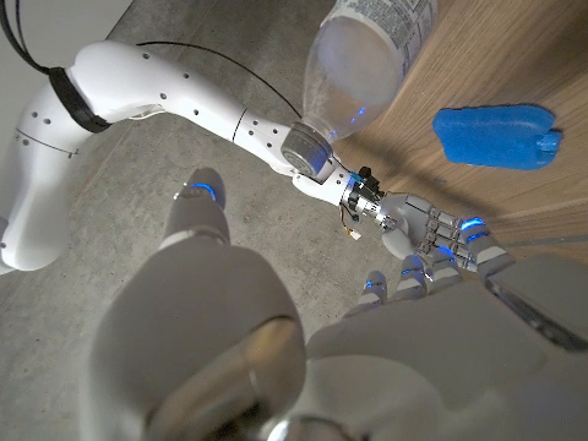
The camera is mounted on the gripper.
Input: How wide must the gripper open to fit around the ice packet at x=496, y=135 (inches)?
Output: Something like 3.0 inches.
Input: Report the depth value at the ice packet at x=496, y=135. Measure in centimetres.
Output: It's roughly 32.7 centimetres from the lens.
